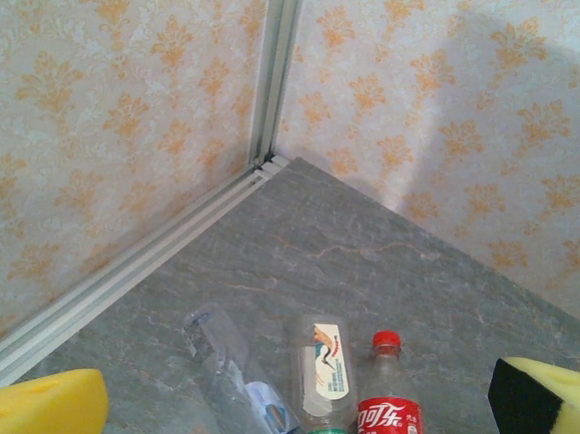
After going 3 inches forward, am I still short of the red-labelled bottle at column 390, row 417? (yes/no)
Yes
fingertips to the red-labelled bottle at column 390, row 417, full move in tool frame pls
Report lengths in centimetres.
Right: 8.7 centimetres / down: 23.7 centimetres / forward: 18.3 centimetres
